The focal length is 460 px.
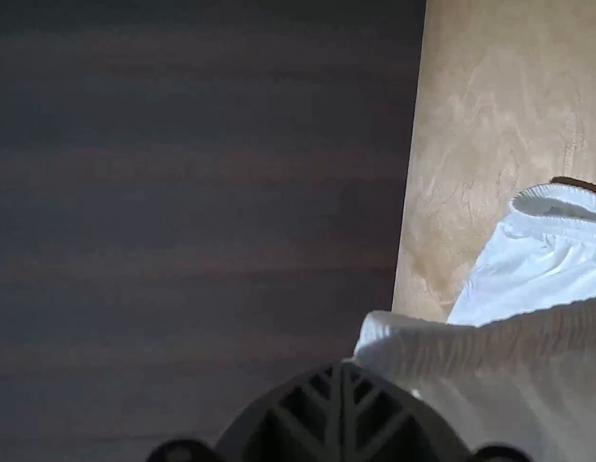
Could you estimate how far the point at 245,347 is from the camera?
1.17 m

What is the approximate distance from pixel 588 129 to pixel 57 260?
1.03m

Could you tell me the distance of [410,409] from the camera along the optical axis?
88mm

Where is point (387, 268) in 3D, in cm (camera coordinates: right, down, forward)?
(22.4, 9.5, 114.8)

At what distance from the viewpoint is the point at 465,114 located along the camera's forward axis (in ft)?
1.22

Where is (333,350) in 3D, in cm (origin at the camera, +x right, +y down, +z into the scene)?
(9.2, 32.1, 122.0)

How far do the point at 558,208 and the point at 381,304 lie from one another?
96.5cm

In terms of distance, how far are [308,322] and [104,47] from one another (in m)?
0.77

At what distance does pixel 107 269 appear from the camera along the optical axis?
40.18 inches

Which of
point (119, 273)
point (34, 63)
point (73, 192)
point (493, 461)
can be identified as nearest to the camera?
point (493, 461)

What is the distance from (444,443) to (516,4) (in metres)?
0.32

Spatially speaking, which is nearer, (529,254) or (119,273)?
(529,254)

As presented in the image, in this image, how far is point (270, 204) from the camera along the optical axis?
3.365 feet

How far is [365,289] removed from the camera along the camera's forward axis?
116.0 cm

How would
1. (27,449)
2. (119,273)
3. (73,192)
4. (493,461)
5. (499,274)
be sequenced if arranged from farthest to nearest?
1. (27,449)
2. (119,273)
3. (73,192)
4. (499,274)
5. (493,461)

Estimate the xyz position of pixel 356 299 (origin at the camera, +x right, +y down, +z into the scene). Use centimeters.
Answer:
(14.8, 17.8, 116.8)

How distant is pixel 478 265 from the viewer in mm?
348

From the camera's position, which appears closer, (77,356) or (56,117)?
(56,117)

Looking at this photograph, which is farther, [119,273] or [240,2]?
[119,273]

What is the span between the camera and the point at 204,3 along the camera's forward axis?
844 mm

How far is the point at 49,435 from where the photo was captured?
117.9 centimetres

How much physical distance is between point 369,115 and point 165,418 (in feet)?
3.08

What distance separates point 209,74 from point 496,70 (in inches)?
26.87
